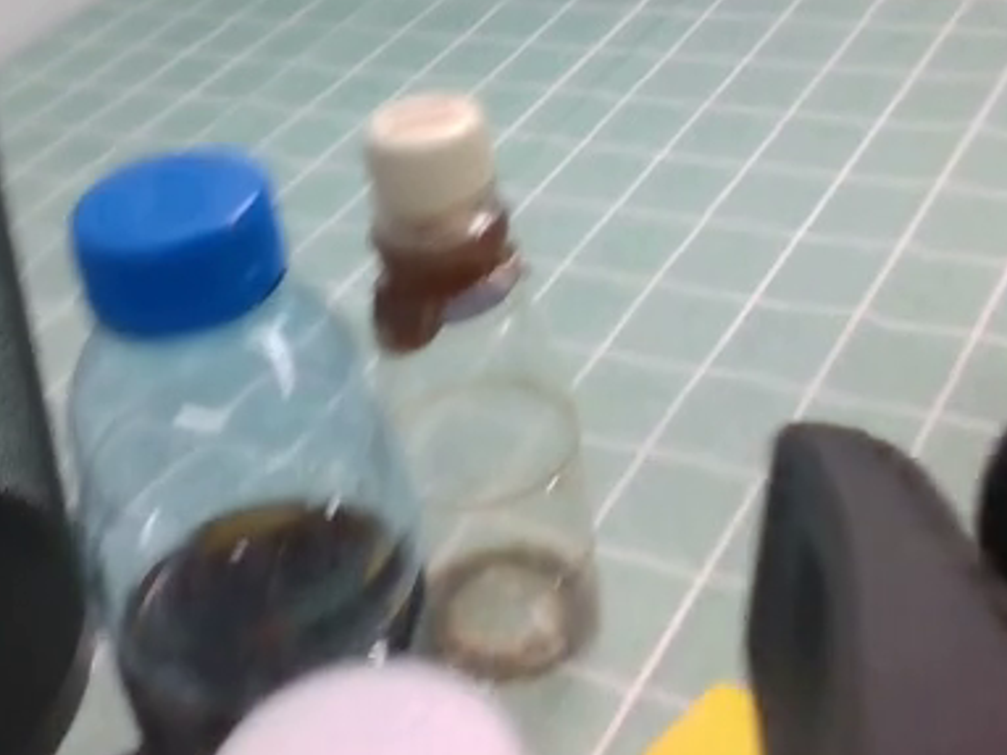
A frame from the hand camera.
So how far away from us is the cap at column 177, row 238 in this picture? 0.289 m
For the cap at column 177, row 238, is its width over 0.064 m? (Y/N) N
